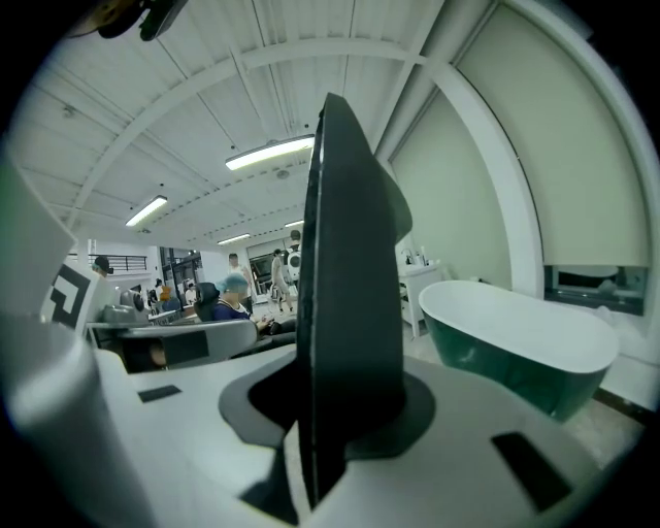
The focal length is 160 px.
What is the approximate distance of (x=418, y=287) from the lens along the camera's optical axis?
1556 mm

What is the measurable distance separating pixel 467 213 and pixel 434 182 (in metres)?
0.586

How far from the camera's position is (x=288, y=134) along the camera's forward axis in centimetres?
170.1

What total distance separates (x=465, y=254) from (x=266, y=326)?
206.4cm

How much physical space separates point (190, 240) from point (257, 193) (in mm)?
3053

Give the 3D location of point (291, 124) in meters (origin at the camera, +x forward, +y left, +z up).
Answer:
(1.539, 0.500, 1.788)

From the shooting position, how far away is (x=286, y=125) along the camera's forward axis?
1531 millimetres

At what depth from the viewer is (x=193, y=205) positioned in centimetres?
247.9

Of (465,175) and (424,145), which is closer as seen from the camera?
(465,175)

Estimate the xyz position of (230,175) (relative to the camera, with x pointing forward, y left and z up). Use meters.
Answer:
(2.150, 1.694, 1.516)

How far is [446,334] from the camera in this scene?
730 mm

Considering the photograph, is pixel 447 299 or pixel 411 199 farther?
pixel 411 199

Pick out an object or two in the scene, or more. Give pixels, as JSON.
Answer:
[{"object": "black floor nozzle", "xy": [345, 259]}, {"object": "green bathtub", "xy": [517, 340]}]

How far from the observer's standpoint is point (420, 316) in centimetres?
154.9

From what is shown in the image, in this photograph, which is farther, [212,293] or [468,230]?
[468,230]

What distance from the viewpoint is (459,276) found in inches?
58.01

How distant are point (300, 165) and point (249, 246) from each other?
345.2 cm

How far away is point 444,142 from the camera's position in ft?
3.795
